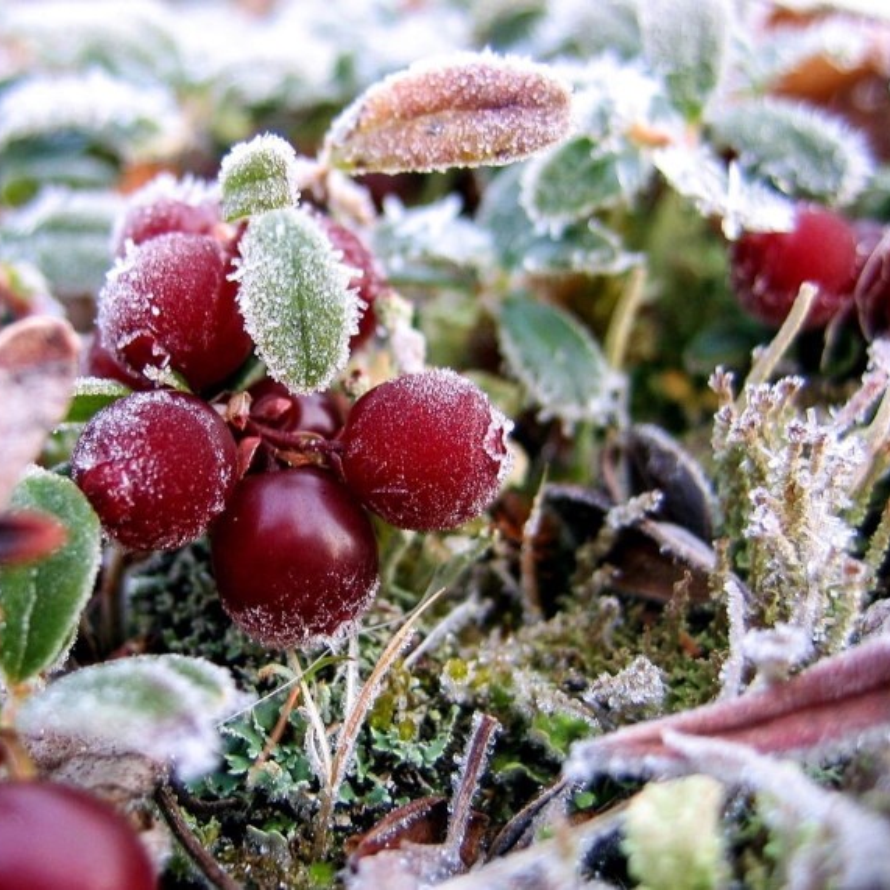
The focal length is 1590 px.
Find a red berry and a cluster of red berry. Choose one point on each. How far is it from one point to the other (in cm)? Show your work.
Red berry: at (293, 557), depth ≈ 7.4 cm
Cluster of red berry: at (264, 437), depth ≈ 7.8 cm
Difference across the image ≈ 0.6 cm
Depth difference = 7.8 − 7.4 = 0.4 cm
Straight-line distance = √(difference across the image² + depth difference²) = √(0.6² + 0.4²) = 0.7 cm
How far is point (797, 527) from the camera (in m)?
0.077
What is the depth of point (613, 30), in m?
0.111
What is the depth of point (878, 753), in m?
0.068
